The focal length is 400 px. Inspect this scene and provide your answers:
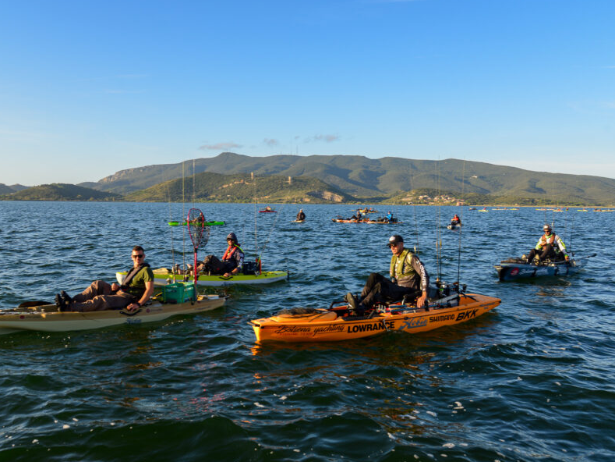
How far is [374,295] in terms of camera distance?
1330cm

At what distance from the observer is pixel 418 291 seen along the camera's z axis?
45.5 ft

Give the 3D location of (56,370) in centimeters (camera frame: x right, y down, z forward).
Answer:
(-636, 353, 985)

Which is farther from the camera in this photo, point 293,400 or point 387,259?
point 387,259

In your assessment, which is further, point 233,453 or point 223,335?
point 223,335

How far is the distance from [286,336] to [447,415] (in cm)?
531

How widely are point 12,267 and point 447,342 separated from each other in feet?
78.8

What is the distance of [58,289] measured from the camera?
1786 centimetres

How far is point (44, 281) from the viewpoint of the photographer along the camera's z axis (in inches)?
763

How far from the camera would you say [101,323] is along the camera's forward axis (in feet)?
42.1

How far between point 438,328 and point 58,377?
11.7m

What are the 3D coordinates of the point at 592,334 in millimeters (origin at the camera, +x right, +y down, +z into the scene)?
(9740, 3559, 13936)

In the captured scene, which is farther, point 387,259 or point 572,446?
point 387,259

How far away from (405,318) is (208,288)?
10.3 meters

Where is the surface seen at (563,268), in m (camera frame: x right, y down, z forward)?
(15.43, 2.31, 24.45)

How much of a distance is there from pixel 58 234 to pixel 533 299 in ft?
156

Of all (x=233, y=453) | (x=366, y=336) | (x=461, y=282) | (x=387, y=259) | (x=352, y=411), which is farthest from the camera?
(x=387, y=259)

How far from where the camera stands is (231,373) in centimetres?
1012

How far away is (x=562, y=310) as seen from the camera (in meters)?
17.0

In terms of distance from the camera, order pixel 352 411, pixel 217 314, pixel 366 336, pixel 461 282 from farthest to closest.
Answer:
pixel 461 282 → pixel 217 314 → pixel 366 336 → pixel 352 411

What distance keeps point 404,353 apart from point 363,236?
127 feet

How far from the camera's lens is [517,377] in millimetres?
10414

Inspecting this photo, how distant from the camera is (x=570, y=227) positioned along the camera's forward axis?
74.1 meters
